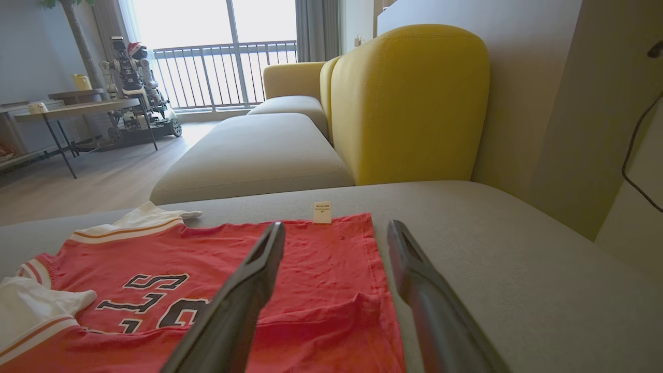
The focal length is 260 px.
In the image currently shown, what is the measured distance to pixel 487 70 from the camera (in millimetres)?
587

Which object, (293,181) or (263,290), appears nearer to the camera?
(263,290)

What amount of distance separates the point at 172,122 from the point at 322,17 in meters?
2.246

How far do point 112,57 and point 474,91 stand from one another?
4375 millimetres

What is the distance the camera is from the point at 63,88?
2542 mm

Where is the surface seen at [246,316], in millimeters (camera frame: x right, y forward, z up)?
(-25, 76, -32)

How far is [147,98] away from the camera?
2.605 metres

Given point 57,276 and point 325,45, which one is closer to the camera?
point 57,276

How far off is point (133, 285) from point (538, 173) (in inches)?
28.46

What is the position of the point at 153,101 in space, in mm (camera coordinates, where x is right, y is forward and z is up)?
(-1882, 2639, 1115)

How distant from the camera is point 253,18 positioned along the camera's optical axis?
3.366 meters

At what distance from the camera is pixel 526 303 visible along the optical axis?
254mm

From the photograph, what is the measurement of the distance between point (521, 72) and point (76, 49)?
419.6cm

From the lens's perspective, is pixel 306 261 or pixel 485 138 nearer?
pixel 306 261

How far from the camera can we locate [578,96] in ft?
1.520

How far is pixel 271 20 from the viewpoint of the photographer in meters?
3.374

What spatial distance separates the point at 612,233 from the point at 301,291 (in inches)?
31.33

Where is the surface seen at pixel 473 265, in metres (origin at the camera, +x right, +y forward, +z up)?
(0.170, 0.305, -0.069)

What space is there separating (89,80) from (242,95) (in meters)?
1.745

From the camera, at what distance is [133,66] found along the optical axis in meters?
2.408

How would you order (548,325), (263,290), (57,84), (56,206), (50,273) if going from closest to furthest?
(263,290)
(548,325)
(50,273)
(56,206)
(57,84)

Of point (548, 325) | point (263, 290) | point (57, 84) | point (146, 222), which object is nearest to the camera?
point (263, 290)

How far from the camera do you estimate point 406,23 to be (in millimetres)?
1158
